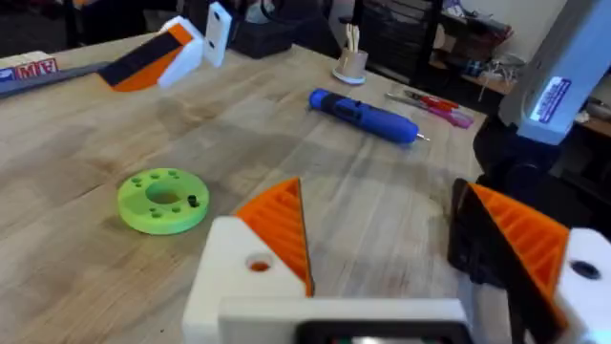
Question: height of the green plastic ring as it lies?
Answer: Approximately 0.022 metres

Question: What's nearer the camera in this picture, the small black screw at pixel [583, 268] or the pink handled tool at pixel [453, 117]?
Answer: The small black screw

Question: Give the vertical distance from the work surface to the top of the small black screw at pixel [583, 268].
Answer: Approximately 0.223 metres

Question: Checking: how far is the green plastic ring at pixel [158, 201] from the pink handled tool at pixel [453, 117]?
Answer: Approximately 0.647 metres

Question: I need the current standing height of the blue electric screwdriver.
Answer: Approximately 0.040 metres

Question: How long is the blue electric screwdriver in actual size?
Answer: Approximately 0.229 metres

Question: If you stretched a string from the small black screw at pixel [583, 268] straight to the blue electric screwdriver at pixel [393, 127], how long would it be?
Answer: Approximately 0.528 metres

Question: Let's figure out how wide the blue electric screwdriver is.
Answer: Approximately 0.042 metres

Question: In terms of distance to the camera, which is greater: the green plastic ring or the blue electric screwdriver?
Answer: The blue electric screwdriver

